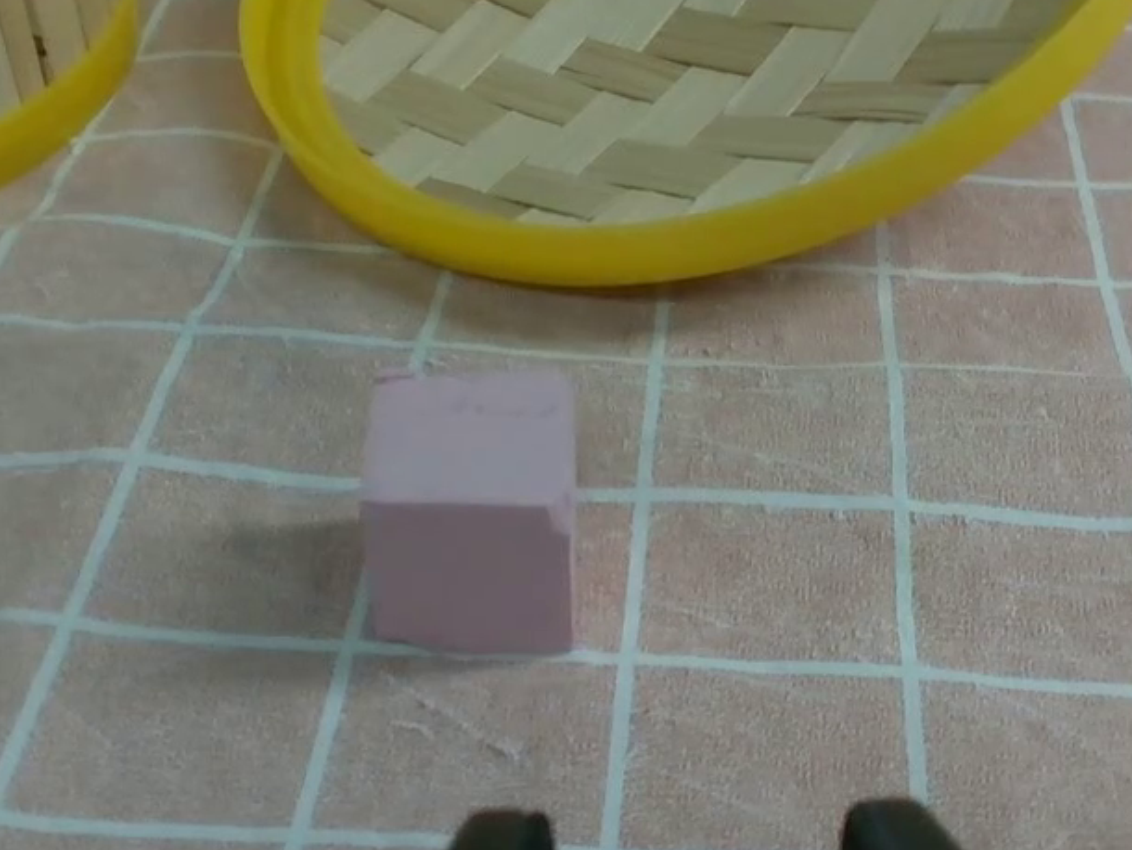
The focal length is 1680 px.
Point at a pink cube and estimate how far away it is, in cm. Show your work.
Location: (470, 435)
Edge pixels: (469, 375), (469, 652)
Span in the image = 652 − 375 = 277 px
Physical span ≈ 4.6 cm
Depth = focal length × physical span / span in the image = 1680 × 4.6 / 277 = 27.9 cm
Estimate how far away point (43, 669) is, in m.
0.28
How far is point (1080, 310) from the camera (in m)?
0.36
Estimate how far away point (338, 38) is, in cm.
42.8
